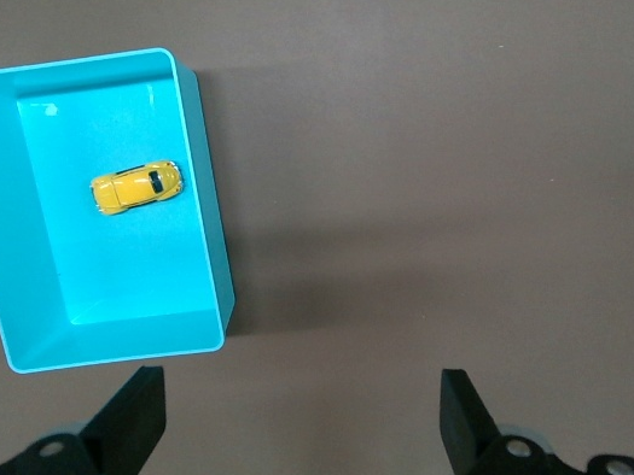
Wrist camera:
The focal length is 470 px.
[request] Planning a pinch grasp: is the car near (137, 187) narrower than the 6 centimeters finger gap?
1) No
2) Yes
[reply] 2
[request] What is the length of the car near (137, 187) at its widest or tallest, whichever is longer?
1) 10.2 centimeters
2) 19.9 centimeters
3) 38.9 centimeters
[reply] 1
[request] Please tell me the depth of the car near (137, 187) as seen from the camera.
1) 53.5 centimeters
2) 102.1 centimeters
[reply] 1
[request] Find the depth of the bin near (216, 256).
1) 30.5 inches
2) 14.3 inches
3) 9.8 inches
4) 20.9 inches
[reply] 4
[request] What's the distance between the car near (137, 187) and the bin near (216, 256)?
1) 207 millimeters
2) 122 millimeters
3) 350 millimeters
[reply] 2
